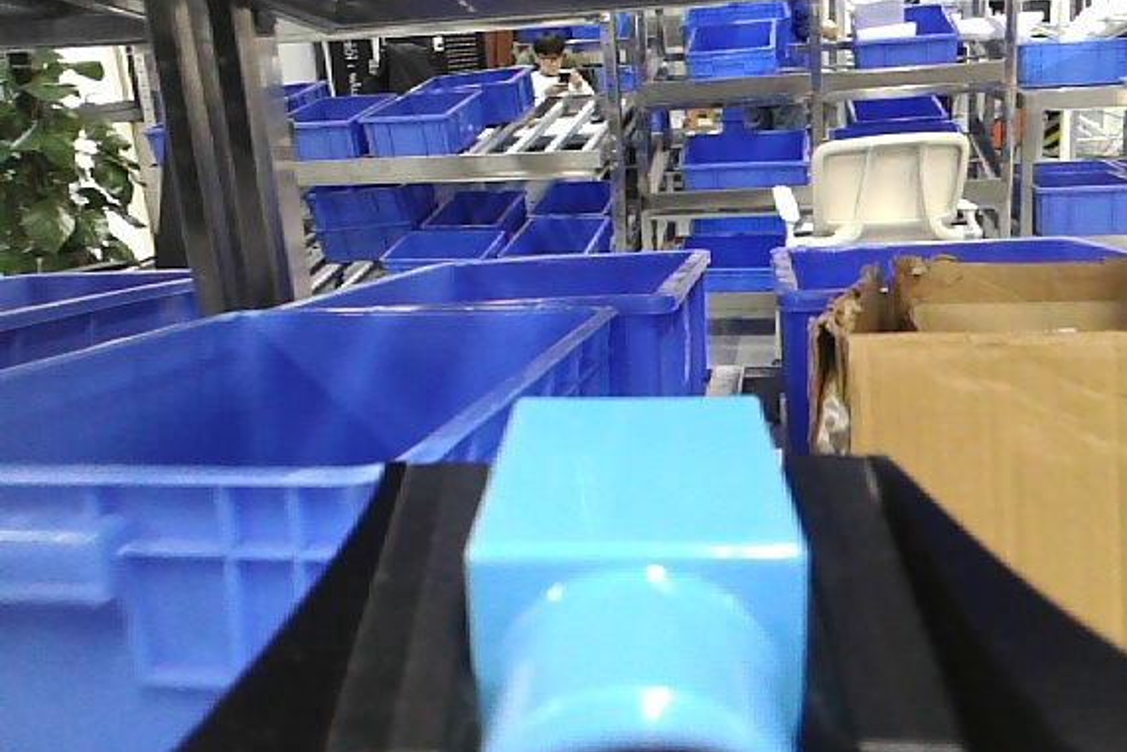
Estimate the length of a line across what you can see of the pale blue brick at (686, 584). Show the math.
True size ≈ 3.0 cm
Opposite edges: (468, 584), (808, 584)
Apparent size = 808 - 468 = 340 px
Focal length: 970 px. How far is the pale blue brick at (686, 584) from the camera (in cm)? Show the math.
Depth = focal length · true size / apparent size = 970 · 3.0 / 340 = 8.6 cm
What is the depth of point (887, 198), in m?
2.592
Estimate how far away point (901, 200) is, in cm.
259.4
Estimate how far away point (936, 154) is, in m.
2.566
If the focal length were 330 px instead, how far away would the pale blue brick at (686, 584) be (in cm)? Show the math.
Depth = focal length · true size / apparent size = 330 · 3.0 / 340 = 2.9 cm
